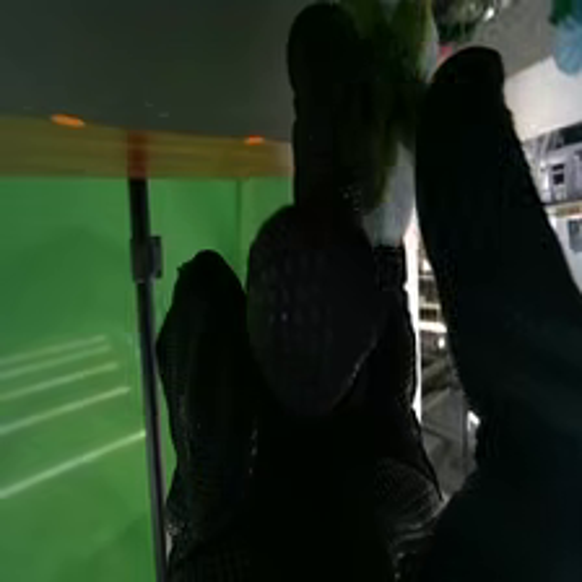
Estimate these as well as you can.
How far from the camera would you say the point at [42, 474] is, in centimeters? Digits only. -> 86.9
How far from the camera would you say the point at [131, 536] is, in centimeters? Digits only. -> 102.7
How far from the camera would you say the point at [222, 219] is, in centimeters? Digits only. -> 127.2
